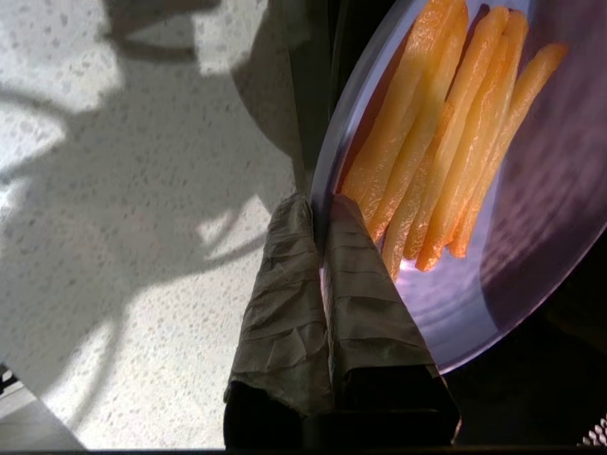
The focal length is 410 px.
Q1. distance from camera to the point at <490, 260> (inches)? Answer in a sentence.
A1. Looking through the camera, the point at <490, 260> is about 9.0 in away.

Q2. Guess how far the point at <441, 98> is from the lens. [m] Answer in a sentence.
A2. The point at <441, 98> has a depth from the camera of 0.146 m.

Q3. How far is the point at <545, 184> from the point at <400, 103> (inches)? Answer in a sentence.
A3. The vector from the point at <545, 184> to the point at <400, 103> has a length of 5.0 in.

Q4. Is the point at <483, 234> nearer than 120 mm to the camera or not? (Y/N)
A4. N.

